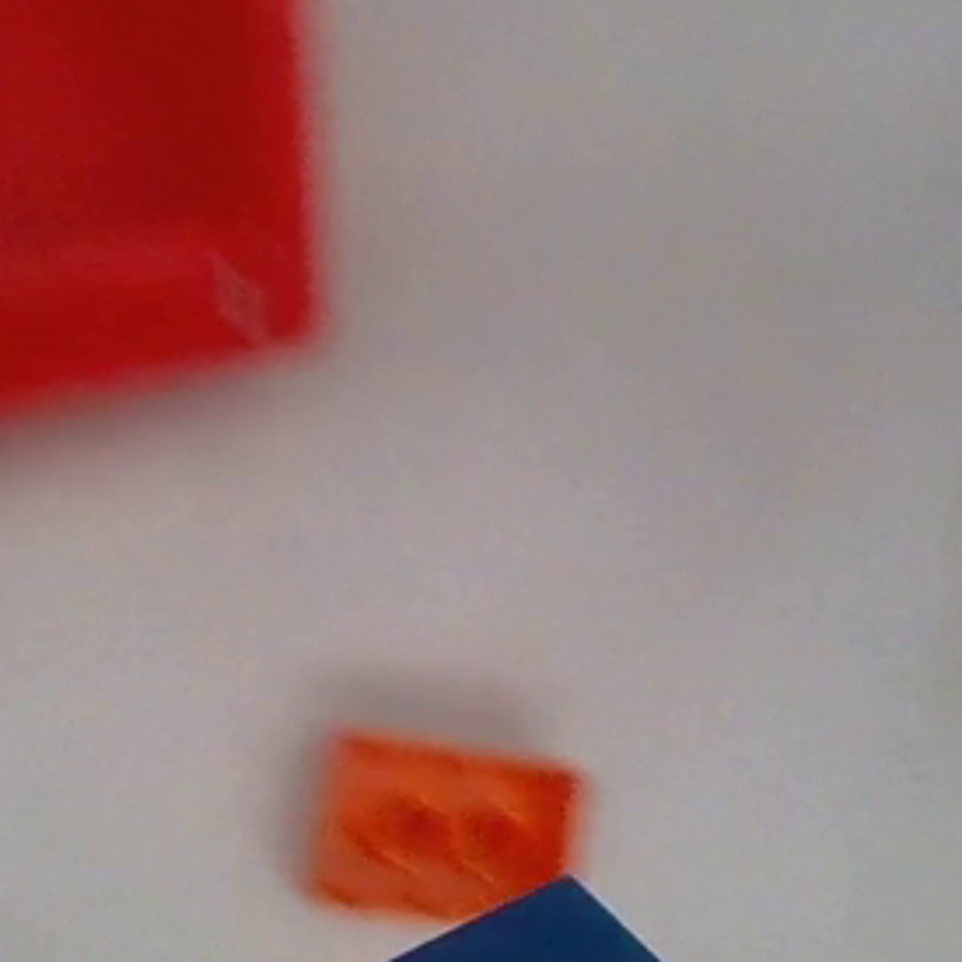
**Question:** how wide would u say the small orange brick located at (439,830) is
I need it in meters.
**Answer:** 0.030 meters

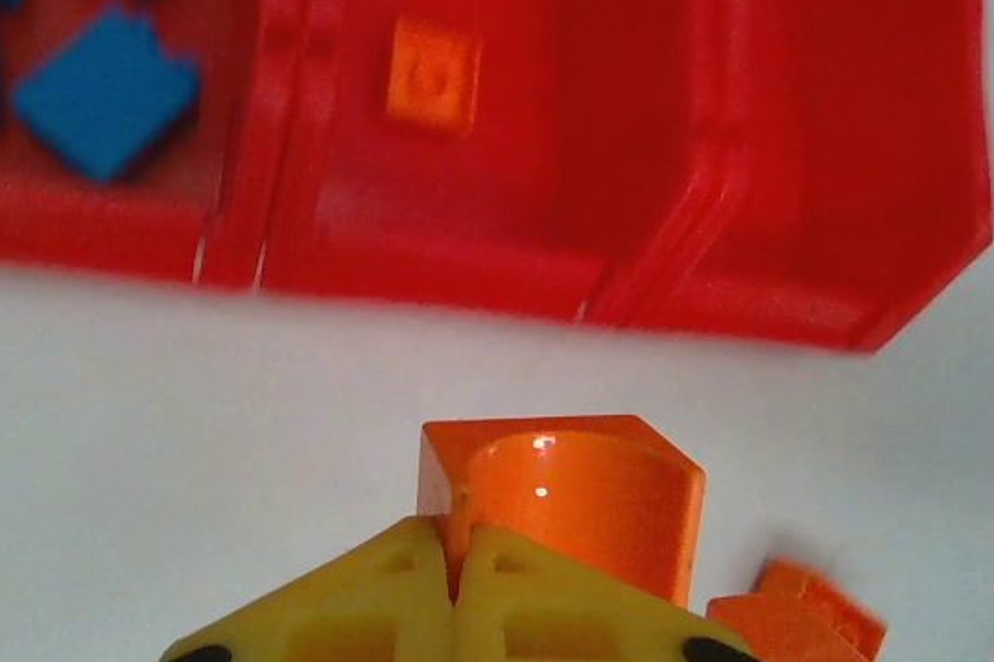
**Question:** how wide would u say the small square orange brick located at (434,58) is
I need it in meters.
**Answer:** 0.031 meters

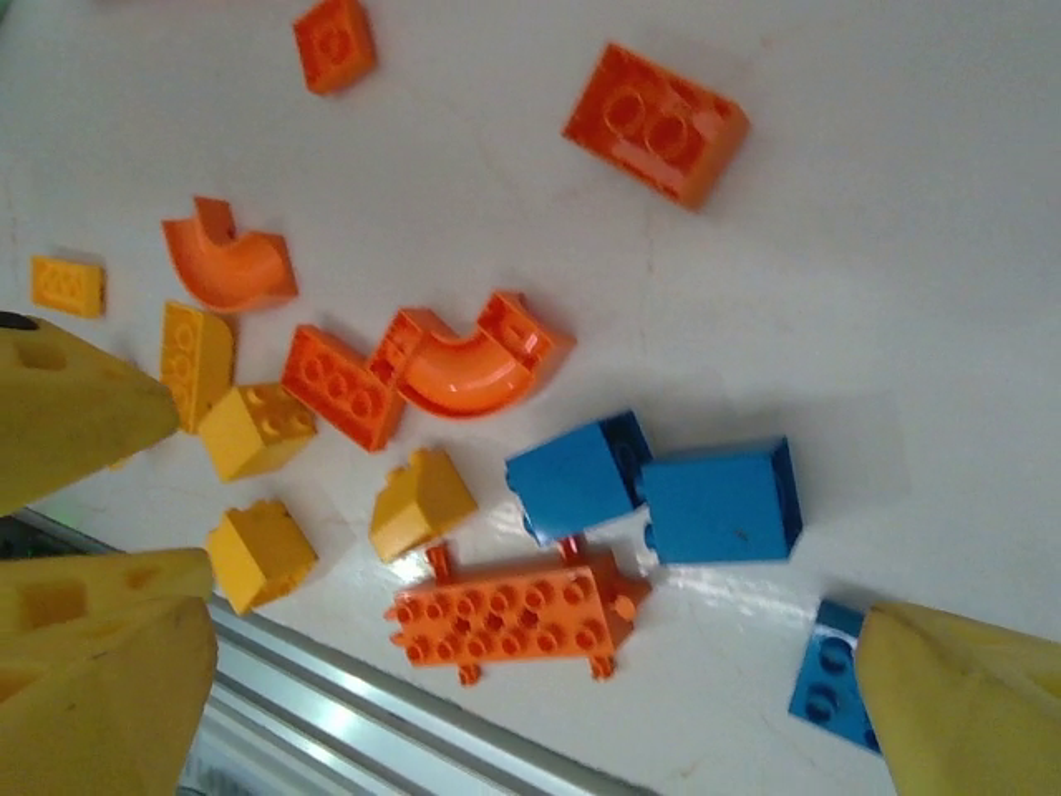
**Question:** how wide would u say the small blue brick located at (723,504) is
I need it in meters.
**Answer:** 0.043 meters

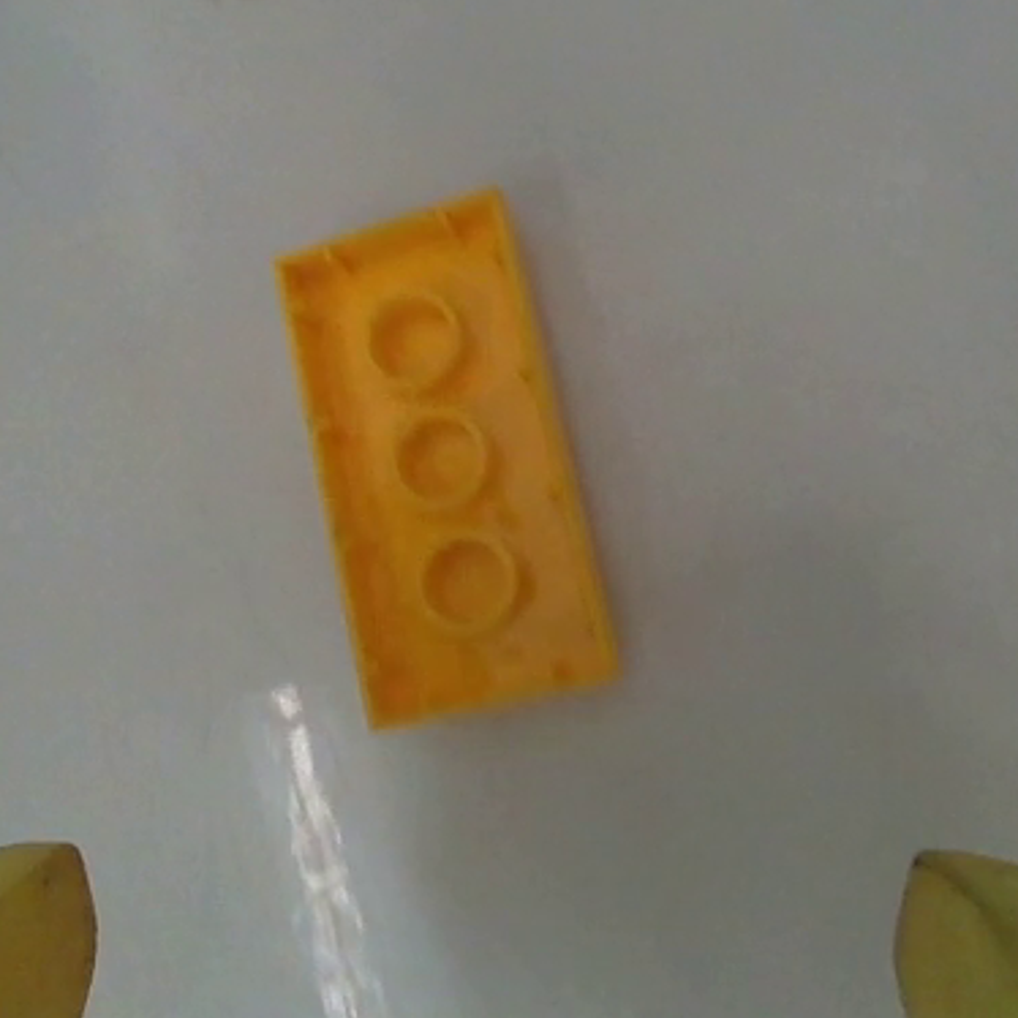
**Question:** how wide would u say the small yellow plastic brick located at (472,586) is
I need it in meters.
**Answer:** 0.031 meters

